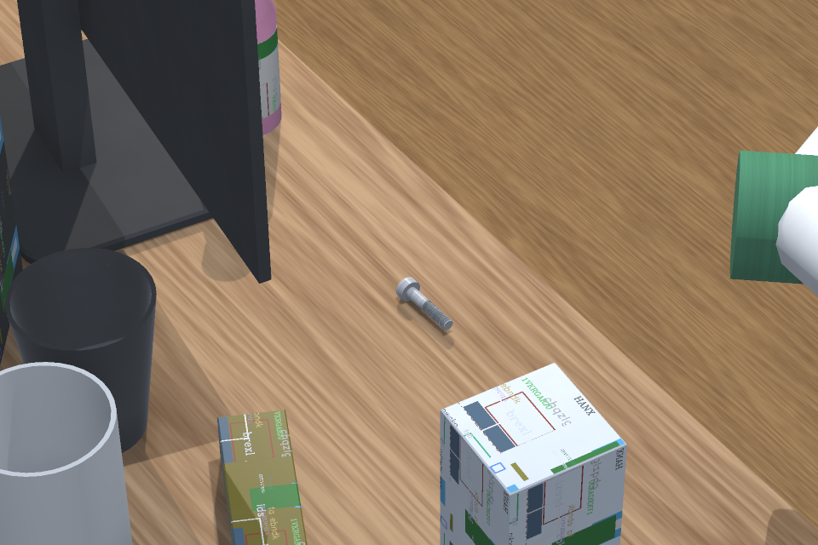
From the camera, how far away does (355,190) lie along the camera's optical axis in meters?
1.78

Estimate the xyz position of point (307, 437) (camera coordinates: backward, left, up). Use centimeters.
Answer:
(-161.0, 6.4, -10.3)

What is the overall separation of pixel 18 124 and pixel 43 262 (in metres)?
0.28

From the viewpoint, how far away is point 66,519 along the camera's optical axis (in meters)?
1.46

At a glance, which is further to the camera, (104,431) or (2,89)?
(2,89)

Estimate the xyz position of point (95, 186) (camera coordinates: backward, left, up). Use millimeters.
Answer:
(-1775, 216, 60)

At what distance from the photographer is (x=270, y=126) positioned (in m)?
1.83

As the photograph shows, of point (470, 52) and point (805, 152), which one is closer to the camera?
point (805, 152)

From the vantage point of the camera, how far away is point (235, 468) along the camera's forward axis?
1.54m

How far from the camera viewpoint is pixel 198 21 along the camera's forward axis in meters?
1.48

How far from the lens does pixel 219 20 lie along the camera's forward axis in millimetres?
1440

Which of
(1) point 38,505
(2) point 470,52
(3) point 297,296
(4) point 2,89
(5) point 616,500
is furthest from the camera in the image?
(2) point 470,52

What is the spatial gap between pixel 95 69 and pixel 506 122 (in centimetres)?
135.4

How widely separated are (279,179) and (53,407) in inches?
12.98

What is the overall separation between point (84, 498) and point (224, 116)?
0.23m

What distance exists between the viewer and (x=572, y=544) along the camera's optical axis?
136.6 centimetres

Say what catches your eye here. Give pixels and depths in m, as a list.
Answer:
- cup [90, 315]: 1.607 m

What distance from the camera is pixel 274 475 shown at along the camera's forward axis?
1.53 metres
